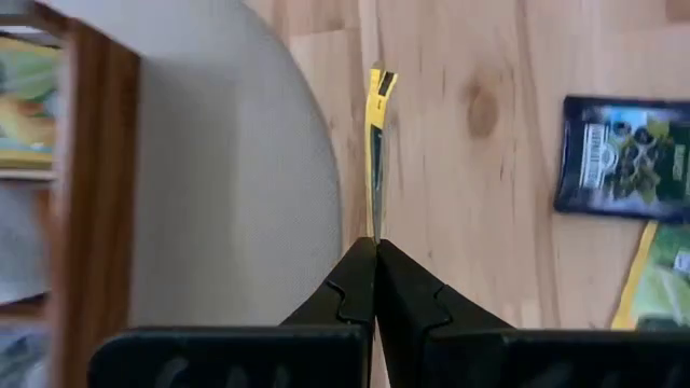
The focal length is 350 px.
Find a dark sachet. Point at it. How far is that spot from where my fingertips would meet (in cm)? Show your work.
Where the fingertips would meet: at (379, 257), depth ≈ 11.0 cm
Dark sachet: at (619, 156), depth ≈ 18.1 cm
Forward = object depth − fingertip depth = 18.1 − 11.0 = 7.1 cm
Right of the fingertips ≈ 13.2 cm
Down from the fingertips ≈ -4.0 cm
Straight-line distance = √(forward² + right² + down²) = √(7.1² + 13.2² + (-4.0)²) = 15.5 cm
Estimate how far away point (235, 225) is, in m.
0.215
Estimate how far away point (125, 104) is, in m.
0.212
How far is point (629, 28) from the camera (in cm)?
18.6
